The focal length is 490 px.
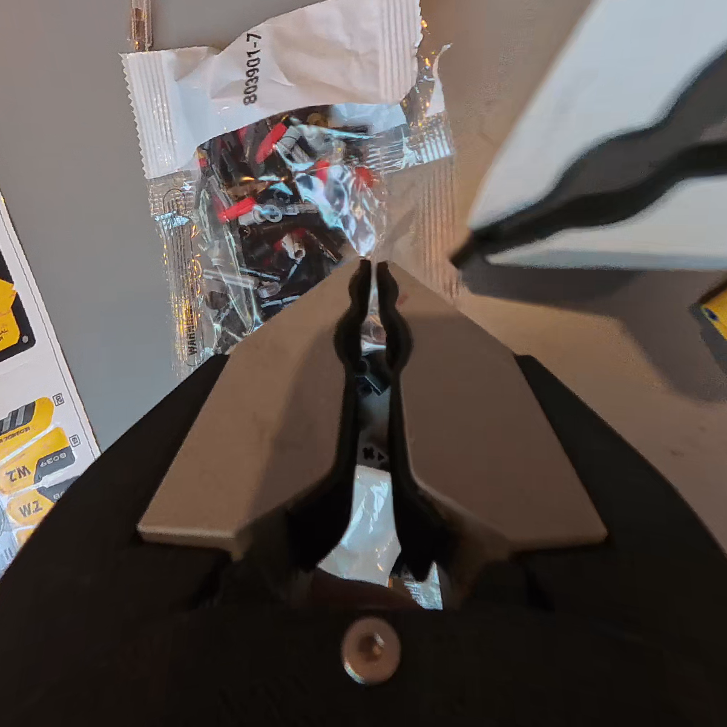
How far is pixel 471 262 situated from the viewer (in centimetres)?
16.8

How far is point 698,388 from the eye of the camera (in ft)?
0.521

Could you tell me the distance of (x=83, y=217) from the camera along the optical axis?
19.6 centimetres

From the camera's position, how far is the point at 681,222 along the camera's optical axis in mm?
89

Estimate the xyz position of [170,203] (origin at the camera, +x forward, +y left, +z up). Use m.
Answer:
(0.188, 0.075, 0.065)

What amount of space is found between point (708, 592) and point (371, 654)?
0.134 feet

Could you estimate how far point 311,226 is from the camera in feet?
0.562

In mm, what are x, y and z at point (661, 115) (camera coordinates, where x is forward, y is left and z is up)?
(80, -53, 44)

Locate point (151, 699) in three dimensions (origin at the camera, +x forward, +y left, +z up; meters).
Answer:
(0.051, 0.020, -0.031)

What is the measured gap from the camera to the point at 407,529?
7.8 centimetres

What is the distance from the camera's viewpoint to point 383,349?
17.6 cm

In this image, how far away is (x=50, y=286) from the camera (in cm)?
20.3

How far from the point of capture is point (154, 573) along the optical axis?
0.065m
